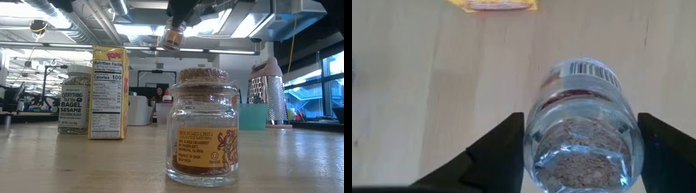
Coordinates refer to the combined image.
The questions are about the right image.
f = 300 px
Q: From where this photo was taken, how far away is the surface at (499, 81) (millimetres)?
A: 304mm
Q: Estimate how far from the lens the surface at (624, 160) is. I need it in millimetres.
A: 88mm
Q: Can you tell how far the surface at (416, 95) is from the camera (millimetres)?
A: 310mm
Q: What's the depth to the surface at (667, 65) (millimetres)?
A: 292mm
Q: please estimate depth for the surface at (512, 17)
I need it in millimetres.
A: 295mm
Q: From where this photo was taken, how far away is the surface at (484, 95) (millimetres)?
A: 306mm
Q: Depth reading at the surface at (464, 139) (millimetres)?
A: 313mm
